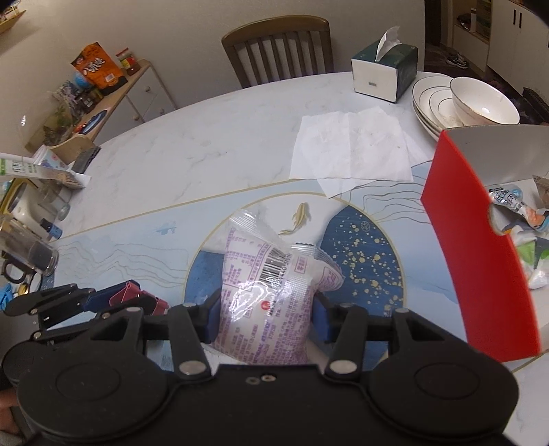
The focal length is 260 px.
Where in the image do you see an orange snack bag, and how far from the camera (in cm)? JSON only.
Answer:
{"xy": [99, 69], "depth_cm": 71.2}

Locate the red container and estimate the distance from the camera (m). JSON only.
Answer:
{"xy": [480, 247], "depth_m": 0.159}

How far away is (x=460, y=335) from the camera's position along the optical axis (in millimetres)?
188

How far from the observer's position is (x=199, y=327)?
0.096 metres

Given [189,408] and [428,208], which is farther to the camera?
[428,208]

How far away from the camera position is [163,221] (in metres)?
0.363

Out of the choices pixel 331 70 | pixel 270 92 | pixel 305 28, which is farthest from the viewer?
pixel 331 70

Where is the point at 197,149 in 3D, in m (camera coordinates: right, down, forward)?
(-0.130, -0.152, 0.430)

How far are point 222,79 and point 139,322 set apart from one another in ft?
4.084

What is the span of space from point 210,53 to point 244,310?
3.890 ft

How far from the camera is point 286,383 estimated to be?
0.168 ft

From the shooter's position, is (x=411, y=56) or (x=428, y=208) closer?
(x=428, y=208)

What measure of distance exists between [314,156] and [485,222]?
0.245 meters

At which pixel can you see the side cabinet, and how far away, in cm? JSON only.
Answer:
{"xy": [137, 85], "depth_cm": 82.6}

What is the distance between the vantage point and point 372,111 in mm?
365

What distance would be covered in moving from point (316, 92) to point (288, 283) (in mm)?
435

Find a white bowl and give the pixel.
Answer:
[483, 103]

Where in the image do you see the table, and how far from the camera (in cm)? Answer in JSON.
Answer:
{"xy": [171, 144], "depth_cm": 46.6}

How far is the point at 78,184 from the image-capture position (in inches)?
19.61

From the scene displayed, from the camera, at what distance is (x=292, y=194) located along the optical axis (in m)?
0.324

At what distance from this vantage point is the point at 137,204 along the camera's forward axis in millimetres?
403

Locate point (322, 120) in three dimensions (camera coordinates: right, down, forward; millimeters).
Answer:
(85, -185, 379)

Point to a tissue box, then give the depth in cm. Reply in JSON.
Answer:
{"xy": [384, 72], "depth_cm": 32.8}
